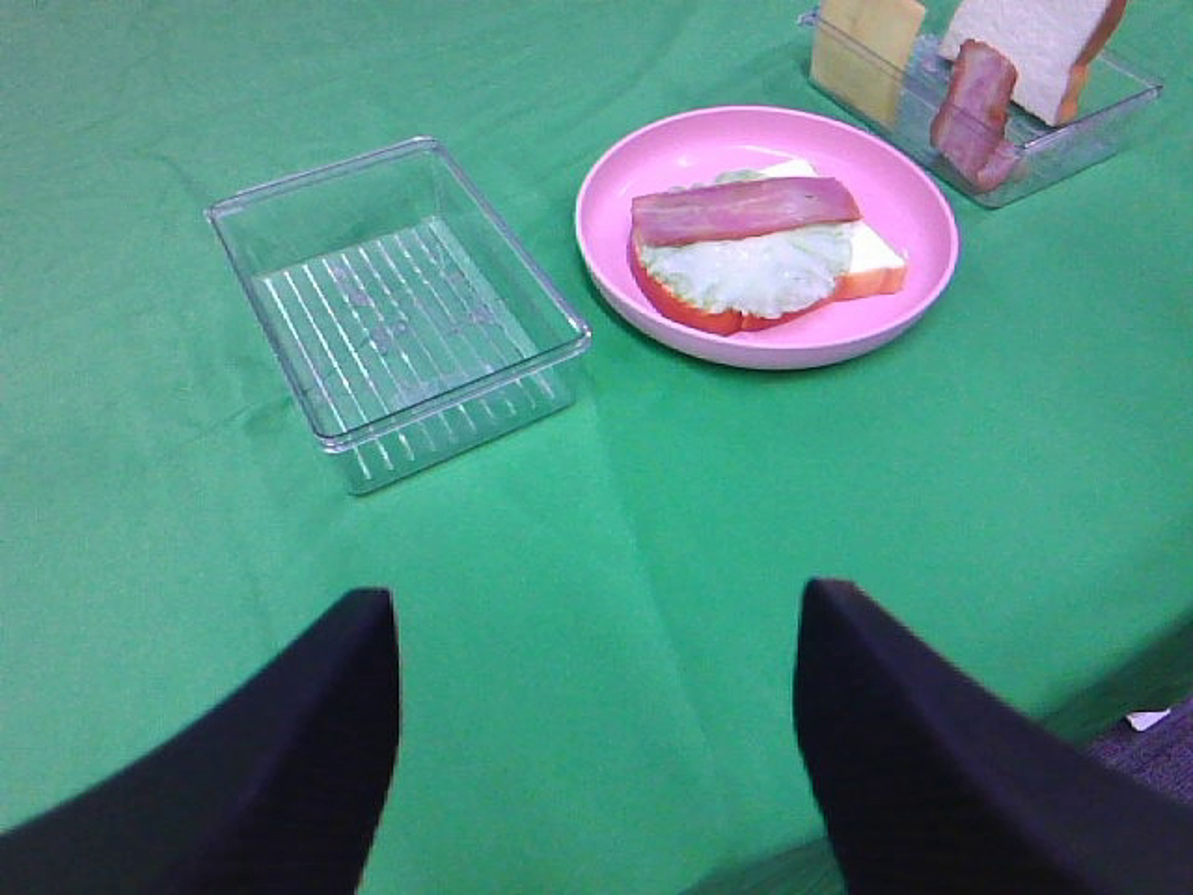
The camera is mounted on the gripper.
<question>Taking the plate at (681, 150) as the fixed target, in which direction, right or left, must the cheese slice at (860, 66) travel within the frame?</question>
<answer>left</answer>
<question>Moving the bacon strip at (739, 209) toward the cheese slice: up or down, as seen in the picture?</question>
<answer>up</answer>
